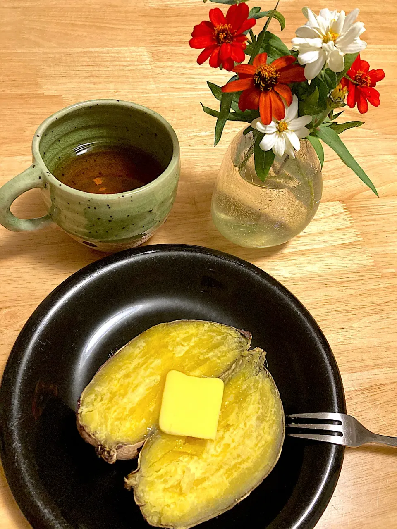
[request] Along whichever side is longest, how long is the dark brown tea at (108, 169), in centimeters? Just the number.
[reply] 7.9
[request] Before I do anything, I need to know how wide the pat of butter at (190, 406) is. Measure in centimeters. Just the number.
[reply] 3.5
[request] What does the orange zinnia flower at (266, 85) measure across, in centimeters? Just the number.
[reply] 4.1
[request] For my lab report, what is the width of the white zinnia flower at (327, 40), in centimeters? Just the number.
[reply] 4.3
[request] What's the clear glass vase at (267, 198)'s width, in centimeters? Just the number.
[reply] 8.4
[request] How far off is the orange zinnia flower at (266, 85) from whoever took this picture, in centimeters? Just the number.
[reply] 42.1
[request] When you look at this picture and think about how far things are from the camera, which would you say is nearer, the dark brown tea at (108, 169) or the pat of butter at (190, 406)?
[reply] pat of butter
